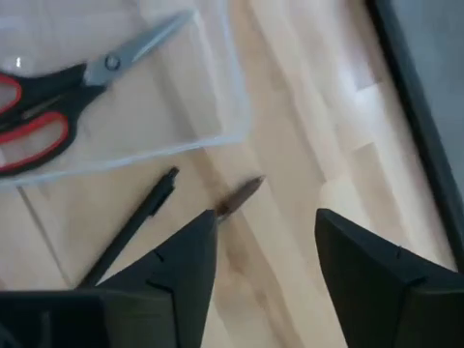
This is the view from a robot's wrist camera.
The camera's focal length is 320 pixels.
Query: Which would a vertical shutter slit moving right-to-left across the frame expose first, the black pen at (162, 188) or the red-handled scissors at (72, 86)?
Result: the black pen
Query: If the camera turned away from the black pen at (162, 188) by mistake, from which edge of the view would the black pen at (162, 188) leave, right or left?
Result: left
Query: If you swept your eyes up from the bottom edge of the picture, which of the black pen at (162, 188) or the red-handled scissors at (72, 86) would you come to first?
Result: the black pen
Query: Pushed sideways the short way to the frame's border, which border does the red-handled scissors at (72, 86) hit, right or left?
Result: left
